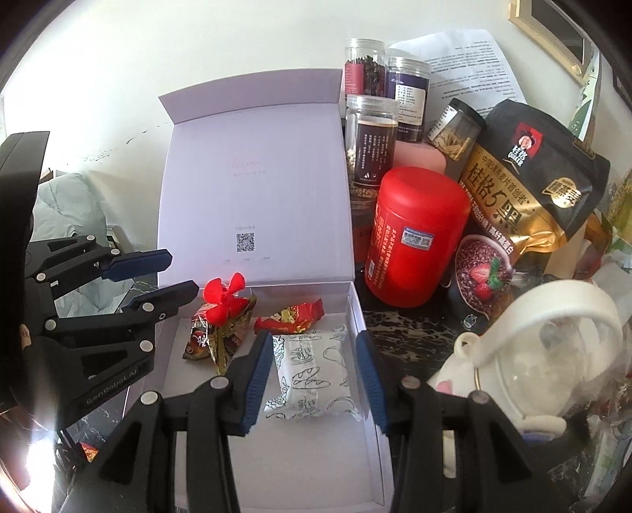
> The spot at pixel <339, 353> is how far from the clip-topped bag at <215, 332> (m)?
0.118 metres
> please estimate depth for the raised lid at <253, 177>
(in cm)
24.7 centimetres
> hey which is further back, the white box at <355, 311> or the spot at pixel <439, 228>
the white box at <355, 311>
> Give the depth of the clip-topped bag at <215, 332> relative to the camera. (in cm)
21.3 centimetres
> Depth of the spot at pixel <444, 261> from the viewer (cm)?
23.7 centimetres
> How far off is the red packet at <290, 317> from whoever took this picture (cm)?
24.6 centimetres
